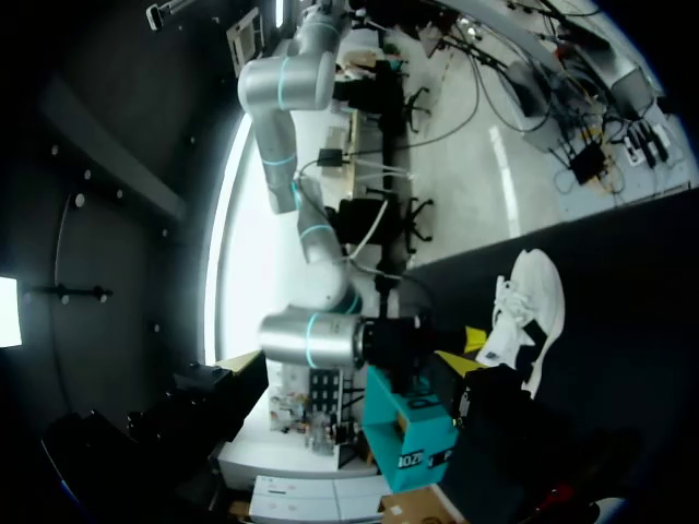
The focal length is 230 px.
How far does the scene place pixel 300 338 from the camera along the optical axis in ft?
1.151

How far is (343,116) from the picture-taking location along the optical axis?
11.578ft

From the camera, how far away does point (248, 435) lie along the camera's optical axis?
9.235 ft

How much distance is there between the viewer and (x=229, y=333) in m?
2.930

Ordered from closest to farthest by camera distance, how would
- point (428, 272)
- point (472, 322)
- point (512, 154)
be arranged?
1. point (472, 322)
2. point (428, 272)
3. point (512, 154)

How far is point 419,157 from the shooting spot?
8.037 feet

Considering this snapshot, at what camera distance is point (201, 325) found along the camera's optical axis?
236.8 cm

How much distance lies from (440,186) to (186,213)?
3.134 meters

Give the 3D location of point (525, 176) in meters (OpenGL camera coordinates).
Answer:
(1.017, 0.541, -0.982)

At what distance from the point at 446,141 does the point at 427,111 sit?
66.1cm

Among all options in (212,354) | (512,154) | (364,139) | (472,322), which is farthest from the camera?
(364,139)

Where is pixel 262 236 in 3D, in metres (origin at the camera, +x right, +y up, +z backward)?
(-1.277, 0.467, -3.124)

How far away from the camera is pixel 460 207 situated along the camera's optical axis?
1.709 meters

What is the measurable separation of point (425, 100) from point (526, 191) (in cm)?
204.3

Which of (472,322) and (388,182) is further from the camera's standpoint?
(388,182)

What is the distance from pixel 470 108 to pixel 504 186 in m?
0.844

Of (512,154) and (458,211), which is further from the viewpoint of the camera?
(458,211)

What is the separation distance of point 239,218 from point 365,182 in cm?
197.0

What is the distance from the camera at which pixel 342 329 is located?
343 mm

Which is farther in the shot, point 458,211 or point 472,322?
point 458,211

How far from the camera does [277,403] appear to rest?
9.593ft

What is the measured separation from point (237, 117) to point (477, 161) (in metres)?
3.602

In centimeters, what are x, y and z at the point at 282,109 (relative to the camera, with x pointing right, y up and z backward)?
(-13.2, 30.3, -34.9)
